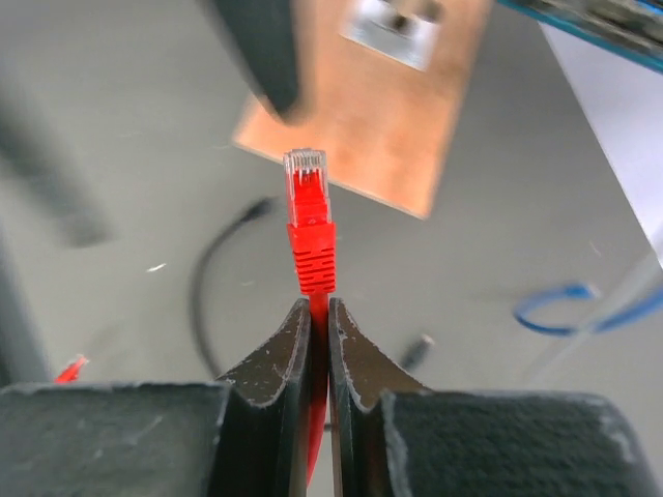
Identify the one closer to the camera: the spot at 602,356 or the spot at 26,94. spot at 26,94
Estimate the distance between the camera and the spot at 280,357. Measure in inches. 3.8
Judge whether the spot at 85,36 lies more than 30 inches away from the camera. No
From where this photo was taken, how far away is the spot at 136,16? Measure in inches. 17.0
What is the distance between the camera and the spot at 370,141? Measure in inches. 18.1
